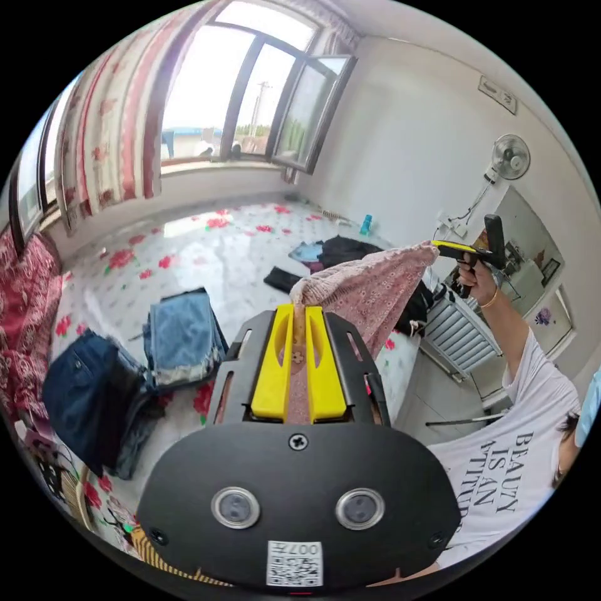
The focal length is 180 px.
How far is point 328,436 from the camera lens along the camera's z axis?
0.160ft

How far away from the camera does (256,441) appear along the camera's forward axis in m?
0.046

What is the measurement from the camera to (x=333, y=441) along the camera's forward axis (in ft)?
0.155

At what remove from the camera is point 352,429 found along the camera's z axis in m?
0.051

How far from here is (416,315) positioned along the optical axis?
97.8 cm

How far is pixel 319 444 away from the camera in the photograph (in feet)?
0.152
